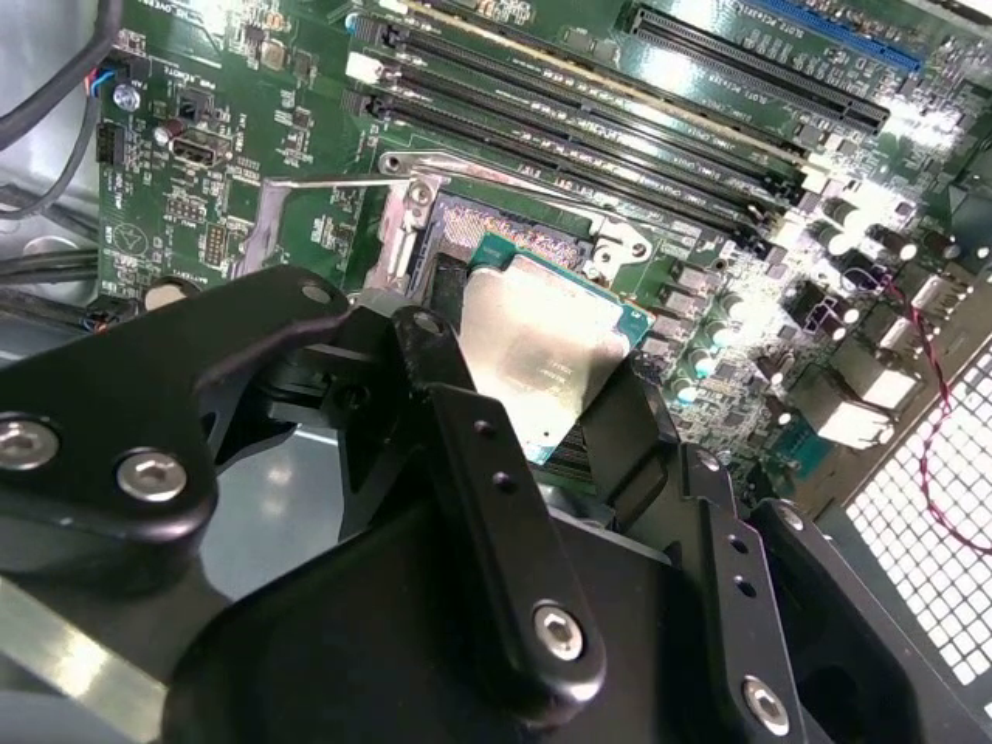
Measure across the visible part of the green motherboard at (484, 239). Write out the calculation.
Real size ~ 31.0 cm
Endpoints: (103, 239), (952, 239)
Size in pixels = 952 - 103 = 849 px
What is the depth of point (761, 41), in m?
0.190
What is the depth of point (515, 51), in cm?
19.0
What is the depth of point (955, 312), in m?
0.222
